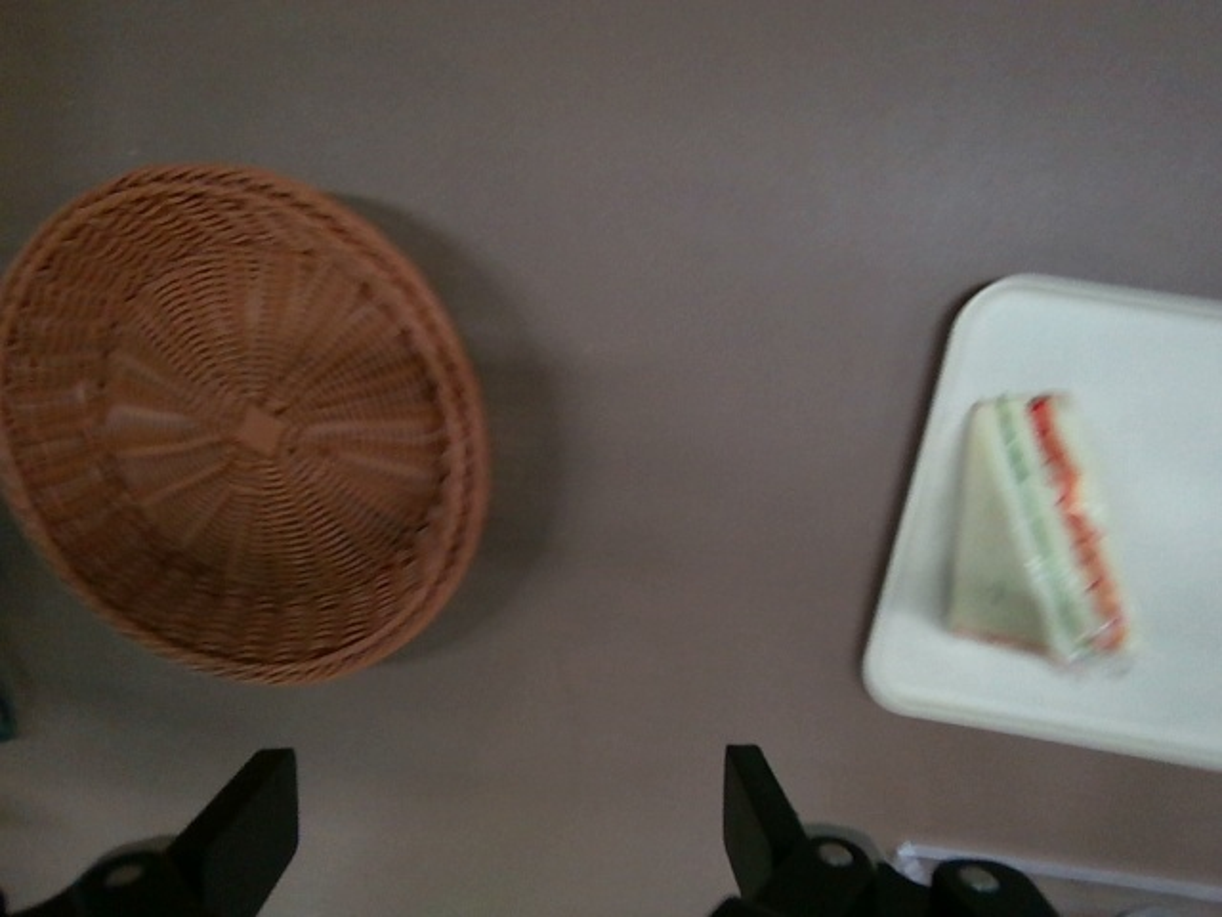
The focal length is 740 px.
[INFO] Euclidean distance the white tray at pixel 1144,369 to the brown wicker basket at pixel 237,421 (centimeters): 51.8
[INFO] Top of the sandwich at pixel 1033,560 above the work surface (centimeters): 3.6
